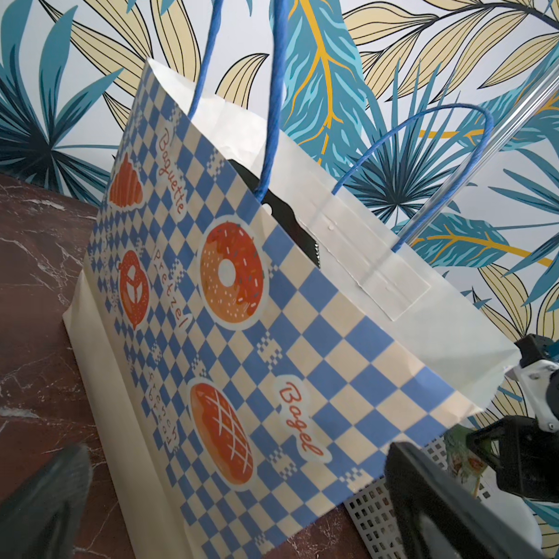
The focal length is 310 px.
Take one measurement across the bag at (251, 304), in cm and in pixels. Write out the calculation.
Real span ≈ 25.9 cm
Opposite edges: (139, 427), (352, 194)
Apparent span = √((352 − 139)² + (427 − 194)²) = 316 px
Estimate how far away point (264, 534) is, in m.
0.16
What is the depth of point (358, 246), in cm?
28.5
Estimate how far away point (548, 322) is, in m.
0.65
